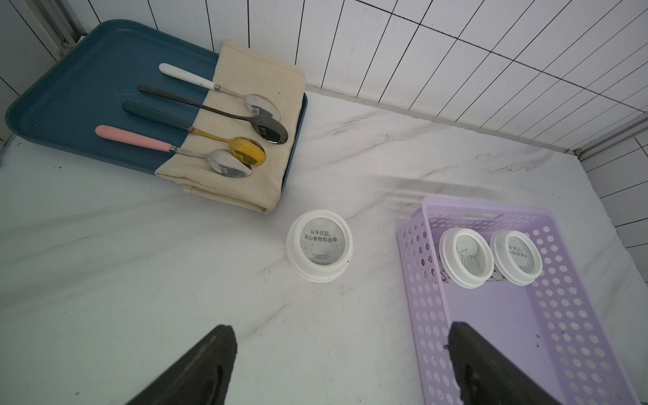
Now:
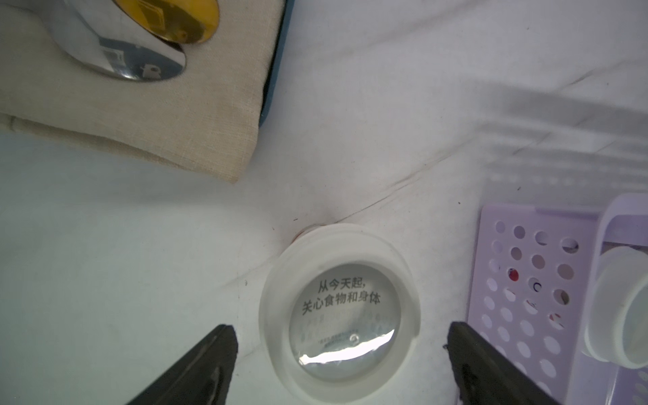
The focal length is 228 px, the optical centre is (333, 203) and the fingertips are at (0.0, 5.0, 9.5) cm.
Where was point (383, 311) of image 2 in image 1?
[338, 243]
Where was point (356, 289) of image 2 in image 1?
[326, 236]
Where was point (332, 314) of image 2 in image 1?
[317, 245]
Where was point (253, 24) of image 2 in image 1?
[278, 158]
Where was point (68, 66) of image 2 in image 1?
[212, 173]
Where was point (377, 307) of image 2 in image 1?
[336, 242]
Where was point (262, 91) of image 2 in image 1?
[282, 179]
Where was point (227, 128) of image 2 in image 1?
[269, 190]
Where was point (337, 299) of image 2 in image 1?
[318, 239]
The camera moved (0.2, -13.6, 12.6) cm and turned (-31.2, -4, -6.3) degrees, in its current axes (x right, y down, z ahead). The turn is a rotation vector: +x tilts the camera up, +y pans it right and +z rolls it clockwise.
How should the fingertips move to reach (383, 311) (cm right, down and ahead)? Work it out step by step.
In image 1: (338, 243)
Lens distortion: small
Without the rotation = (338, 243) rotated by (31.2, 4, 6.3) degrees = (358, 116)
Parallax in y = 116 - 311 = -195 px
Pixels from centre = 116 - 203 = -87 px
Depth = (focal length × move down - pixels from centre × move ahead) / parallax = (228 × (-13.6) - (-87) × 12.6) / (-195) = (-3100.8 - (-1096.2)) / (-195) = -2004.6 / (-195) = 10.3 cm
Right of the camera ≈ 2.2 cm
Down from the camera ≈ 4.6 cm
From the fingertips = (right, down, depth) - fingertips = (2.2, 4.6, 10.3) - (0.0, 5.0, 9.5) = (2.2, -0.4, 0.8) cm
Would the fingertips close on that exact spot? maybe
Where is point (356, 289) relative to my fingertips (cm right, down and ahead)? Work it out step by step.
In image 1: (326, 236)
Lens distortion: small
Without the rotation = (326, 236) rotated by (31.2, 4, 6.3) degrees = (346, 106)
Parallax in y = 106 - 289 = -183 px
Pixels from centre = 106 - 203 = -97 px
Depth = (focal length × move down - pixels from centre × move ahead) / parallax = (228 × (-13.6) - (-97) × 12.6) / (-183) = (-3100.8 - (-1222.2)) / (-183) = -1878.6 / (-183) = 10.3 cm
Right of the camera ≈ 1.0 cm
Down from the camera ≈ 3.6 cm
From the fingertips = (right, down, depth) - fingertips = (1.0, 3.6, 10.3) - (0.0, 5.0, 9.5) = (1.0, -1.4, 0.8) cm
Would the fingertips close on that exact spot? maybe
